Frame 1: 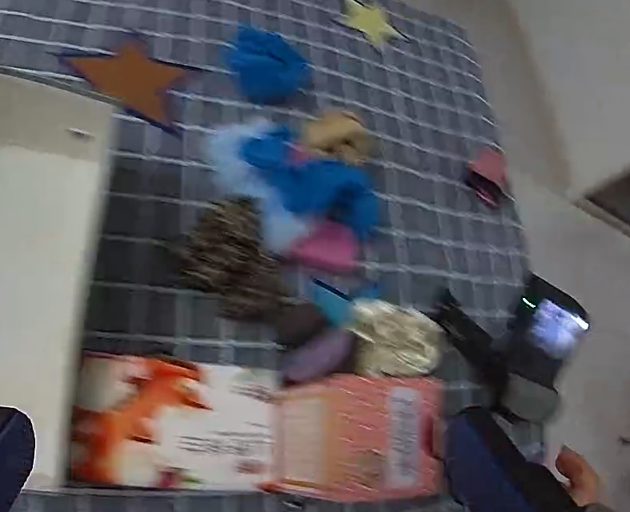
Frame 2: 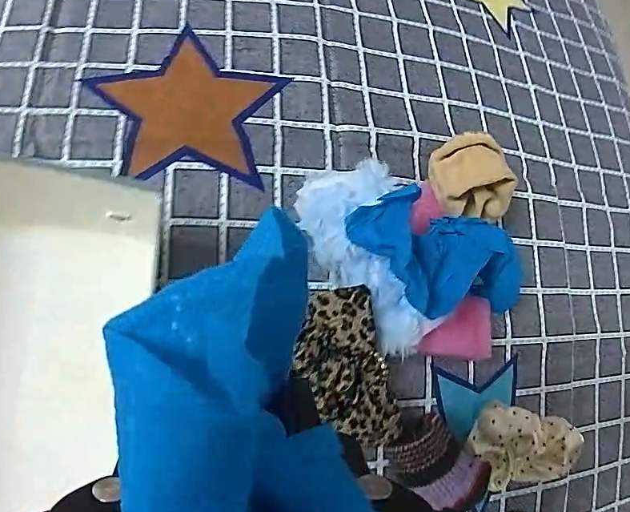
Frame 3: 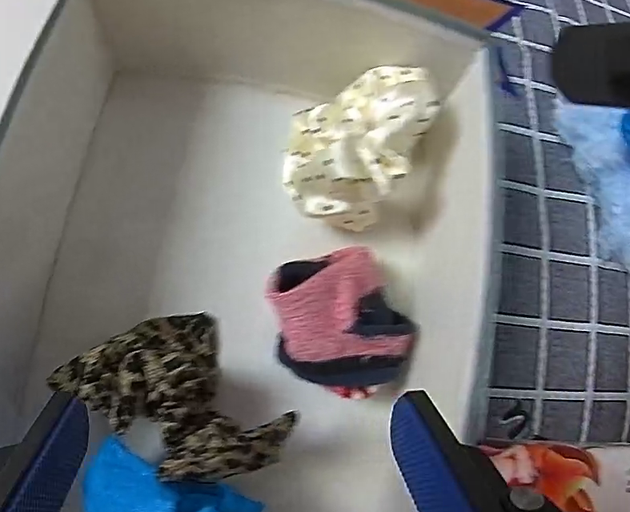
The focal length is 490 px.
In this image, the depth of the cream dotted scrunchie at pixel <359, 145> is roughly 22.0 centimeters.
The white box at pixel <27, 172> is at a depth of 19.4 centimeters.
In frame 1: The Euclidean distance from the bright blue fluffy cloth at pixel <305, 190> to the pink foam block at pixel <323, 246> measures 5.7 centimeters.
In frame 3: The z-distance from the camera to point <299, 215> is 27.4 centimeters.
